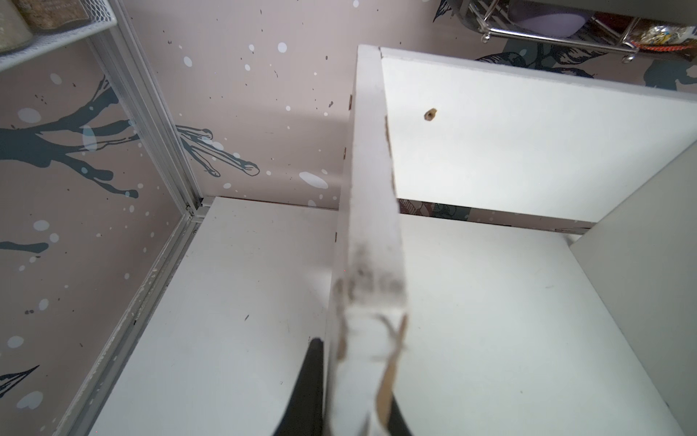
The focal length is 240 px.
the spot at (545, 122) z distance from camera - 13.3 centimeters.
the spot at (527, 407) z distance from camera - 13.4 centimeters.
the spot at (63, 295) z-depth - 31.3 centimeters.
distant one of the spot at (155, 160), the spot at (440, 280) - The spot at (155, 160).
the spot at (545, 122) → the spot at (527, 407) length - 14.6 centimeters.
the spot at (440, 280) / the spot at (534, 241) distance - 9.7 centimeters.
